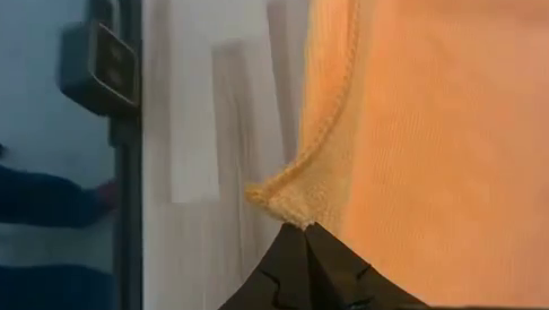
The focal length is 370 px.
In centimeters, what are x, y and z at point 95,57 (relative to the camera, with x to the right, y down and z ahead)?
(-10.8, -5.9, 22.0)

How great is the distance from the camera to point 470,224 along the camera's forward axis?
0.653ft

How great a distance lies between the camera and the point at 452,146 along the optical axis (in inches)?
8.35

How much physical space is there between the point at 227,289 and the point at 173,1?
220 millimetres

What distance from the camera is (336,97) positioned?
21.0cm

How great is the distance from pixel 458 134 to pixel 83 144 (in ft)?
4.203

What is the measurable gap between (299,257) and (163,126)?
0.661 feet

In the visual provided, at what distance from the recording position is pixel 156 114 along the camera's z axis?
0.858 ft

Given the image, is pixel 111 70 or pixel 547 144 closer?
pixel 547 144

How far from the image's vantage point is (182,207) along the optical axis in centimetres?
23.6

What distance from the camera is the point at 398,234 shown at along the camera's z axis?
0.664 ft

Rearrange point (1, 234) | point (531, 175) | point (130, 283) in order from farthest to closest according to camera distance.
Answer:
point (1, 234) > point (130, 283) > point (531, 175)

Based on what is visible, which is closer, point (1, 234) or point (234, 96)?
point (234, 96)

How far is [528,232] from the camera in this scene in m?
0.193

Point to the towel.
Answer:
(290, 212)

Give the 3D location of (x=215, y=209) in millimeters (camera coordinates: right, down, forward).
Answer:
(-38, 35, 230)

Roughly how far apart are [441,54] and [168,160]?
0.611ft

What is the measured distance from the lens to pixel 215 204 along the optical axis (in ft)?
0.760
